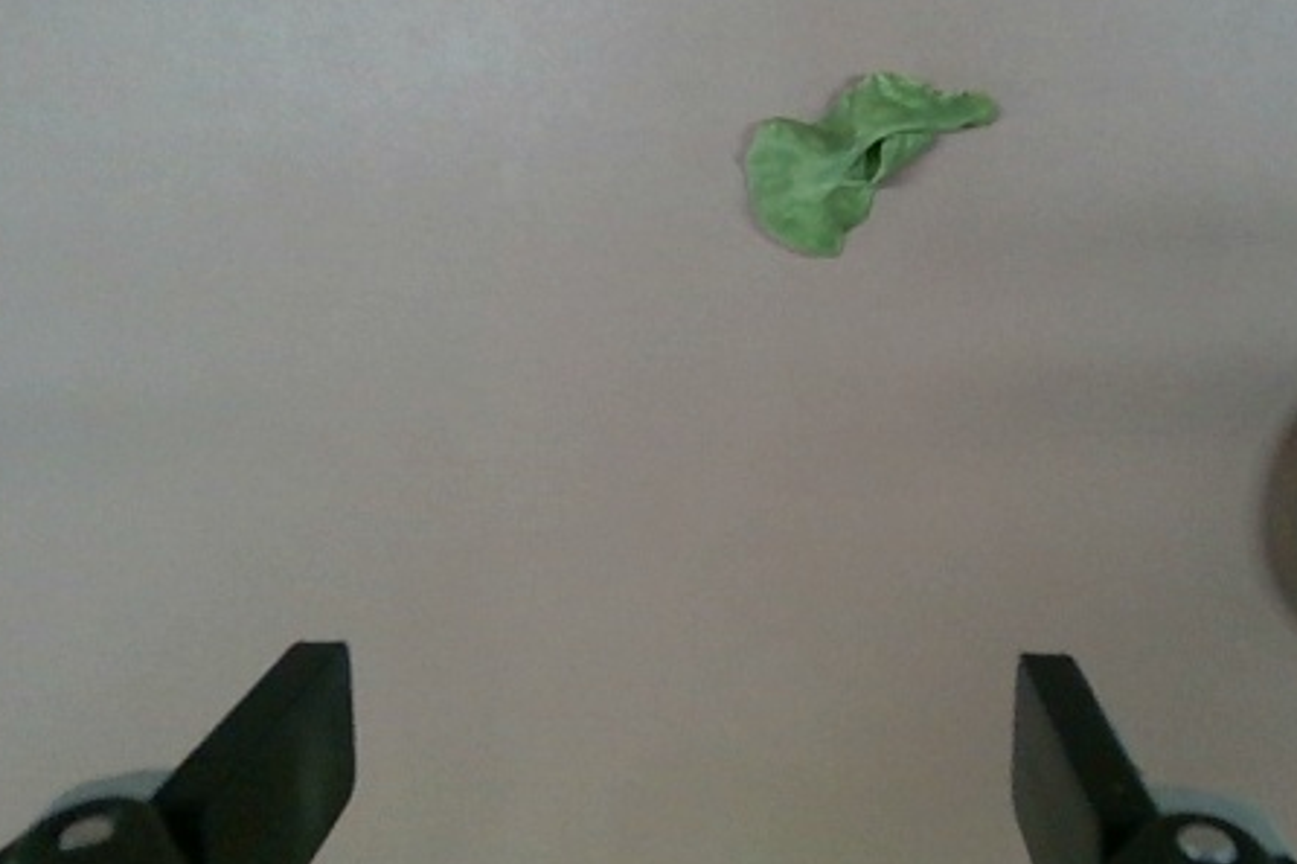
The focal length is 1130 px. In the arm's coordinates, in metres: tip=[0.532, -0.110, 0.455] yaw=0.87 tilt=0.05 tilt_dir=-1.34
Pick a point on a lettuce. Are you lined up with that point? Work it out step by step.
Lettuce: pixel (853, 155)
Spot straight below the gripper: (765, 286)
Gap right in the image ~ 0.048 m
Gap up in the image ~ 0.070 m
Image right, in the arm's axes = (cos(yaw), sin(yaw)) = (cos(0.87), sin(0.87)) = (0.645, 0.764)
Image up, in the arm's axes = (-sin(yaw), cos(yaw)) = (-0.764, 0.645)
Move = gap right * image right + gap up * image up = 0.048 * (0.645, 0.764) + 0.070 * (-0.764, 0.645) = (-0.023, 0.082) m
New position = tip + move = (0.532, -0.110) + (-0.023, 0.082) = (0.509, -0.028) m
Length of the move = sqrt((-0.023)**2 + 0.082**2) = 0.085 m
Lined up (within 0.02 m)? 0.085 >= 0.02, so no
